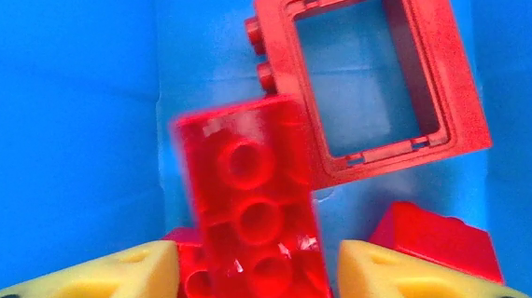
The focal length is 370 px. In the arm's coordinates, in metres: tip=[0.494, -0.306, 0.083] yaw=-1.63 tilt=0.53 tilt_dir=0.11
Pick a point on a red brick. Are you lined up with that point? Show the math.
Red brick: pixel (251, 217)
Spot straight below the gripper: (258, 257)
Error right in the picture ~ -0.002 m
Error up in the picture ~ 0.010 m
Picture right, in the arm's axes = (cos(yaw), sin(yaw)) = (cos(-1.63), sin(-1.63)) = (-0.059, -0.998)
Picture up, in the arm's axes = (-sin(yaw), cos(yaw)) = (0.998, -0.059)
Move = error right * picture right + error up * picture up = -0.002 * (-0.059, -0.998) + 0.010 * (0.998, -0.059) = (0.010, 0.001) m
Target = tip + move = (0.494, -0.306) + (0.010, 0.001) = (0.504, -0.305) m
Length of the move = sqrt(0.010**2 + 0.001**2) = 0.010 m
Lined up (within 0.02 m)? 0.010 < 0.02, so yes
